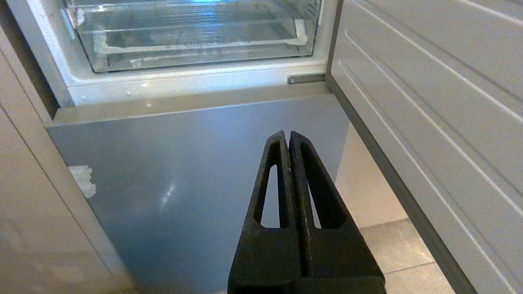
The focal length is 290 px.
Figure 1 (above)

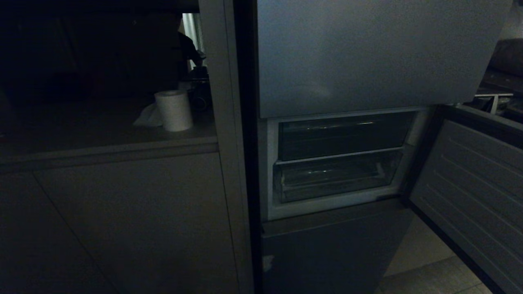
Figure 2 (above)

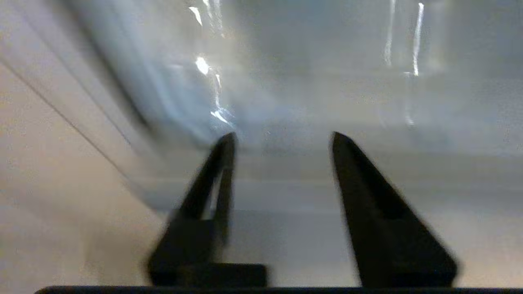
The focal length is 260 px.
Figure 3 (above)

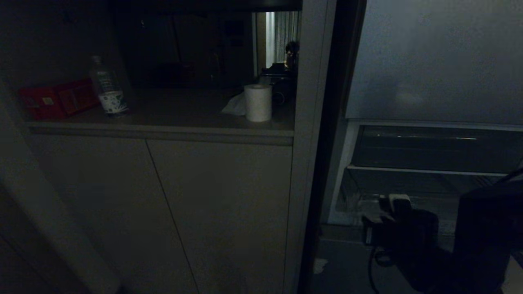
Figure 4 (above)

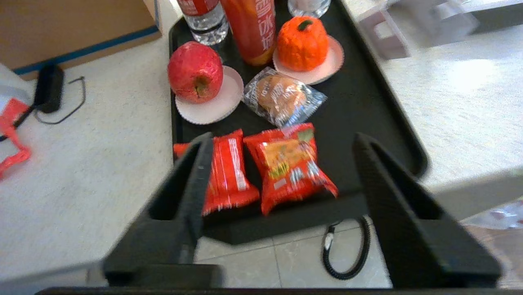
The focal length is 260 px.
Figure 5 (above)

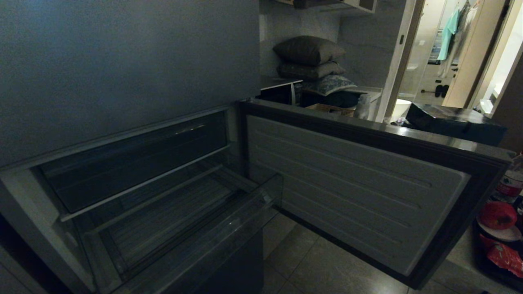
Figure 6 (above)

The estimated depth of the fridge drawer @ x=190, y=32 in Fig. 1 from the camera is 21.3 in.
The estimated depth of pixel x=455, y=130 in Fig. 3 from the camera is 8.5 in.
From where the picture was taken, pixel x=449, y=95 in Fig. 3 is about 8.0 in away.
